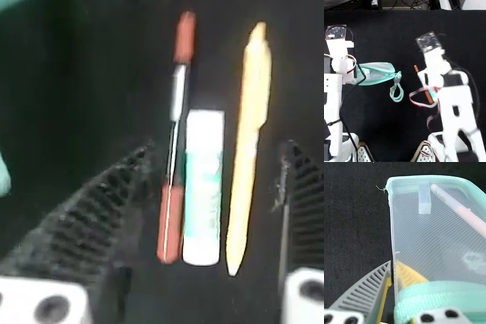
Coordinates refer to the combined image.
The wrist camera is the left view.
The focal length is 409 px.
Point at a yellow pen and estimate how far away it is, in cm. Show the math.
Location: (246, 143)
Edge pixels: (238, 271), (261, 22)
Size in pixels = √((261 − 238)² + (271 − 22)²) = 250 px
Physical size ≈ 14.5 cm
Depth = focal length × physical size / size in pixels = 409 × 14.5 / 250 = 23.7 cm
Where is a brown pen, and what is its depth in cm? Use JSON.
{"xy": [175, 133], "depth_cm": 23.0}
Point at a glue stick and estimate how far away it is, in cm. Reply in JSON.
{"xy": [203, 188], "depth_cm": 22.3}
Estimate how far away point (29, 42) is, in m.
0.229
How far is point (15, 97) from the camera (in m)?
0.226
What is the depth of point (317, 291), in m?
0.078
